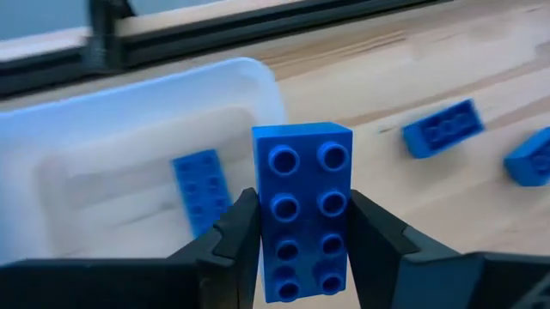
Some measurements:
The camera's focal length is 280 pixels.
The small blue plastic brick at pixel (432,134) has a width of 3.1 centimeters.
Seen from the camera, the blue block at pixel (198,167) lies at a depth of 20.7 centimeters.
Judging from the image, the small blue plastic brick at pixel (432,134) is about 6.8 centimeters long.
